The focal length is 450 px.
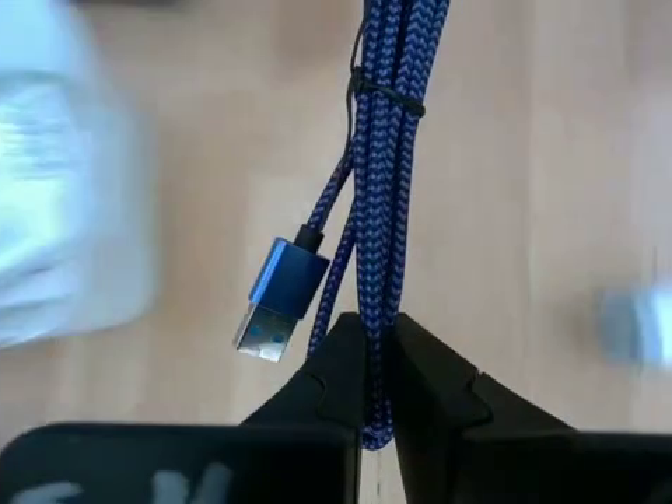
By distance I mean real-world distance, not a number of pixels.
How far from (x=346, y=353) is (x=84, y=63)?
171mm

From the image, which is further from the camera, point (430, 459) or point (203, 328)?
point (203, 328)

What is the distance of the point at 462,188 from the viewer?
225mm

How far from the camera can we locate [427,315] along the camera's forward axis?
21.6 centimetres

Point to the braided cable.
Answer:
(384, 168)

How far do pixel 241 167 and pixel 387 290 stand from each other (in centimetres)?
15.8

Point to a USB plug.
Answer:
(275, 293)

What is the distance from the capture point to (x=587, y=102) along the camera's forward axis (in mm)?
228

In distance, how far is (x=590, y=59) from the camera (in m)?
0.232

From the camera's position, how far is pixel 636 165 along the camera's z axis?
222mm

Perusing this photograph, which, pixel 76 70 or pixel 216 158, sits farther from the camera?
pixel 216 158

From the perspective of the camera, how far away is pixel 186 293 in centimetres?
22.4

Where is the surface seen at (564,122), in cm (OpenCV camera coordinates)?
(11.3, -6.4, 22.8)

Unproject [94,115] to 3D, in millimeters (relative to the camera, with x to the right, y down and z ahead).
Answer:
(-101, -57, 184)

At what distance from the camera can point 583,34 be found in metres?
0.234

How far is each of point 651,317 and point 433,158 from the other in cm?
11.5

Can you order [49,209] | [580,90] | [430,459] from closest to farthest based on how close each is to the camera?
1. [430,459]
2. [49,209]
3. [580,90]

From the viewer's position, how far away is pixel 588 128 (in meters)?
0.226

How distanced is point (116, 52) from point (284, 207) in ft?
0.433
